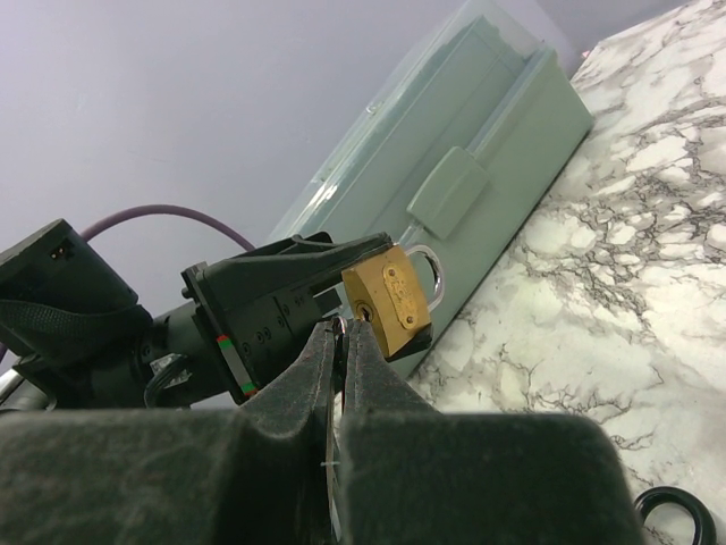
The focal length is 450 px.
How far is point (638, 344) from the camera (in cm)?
31.6
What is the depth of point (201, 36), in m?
0.589
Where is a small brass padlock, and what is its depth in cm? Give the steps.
Pixel: (387, 298)
Endpoints: (368, 260), (408, 340)
Size in the image = sqrt((408 - 368)^2 + (340 - 260)^2) = 89 px
True size ≈ 3.5 cm
Distance = focal length * true size / size in the image = 450 * 3.5 / 89 = 17.7 cm
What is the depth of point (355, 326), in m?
0.136
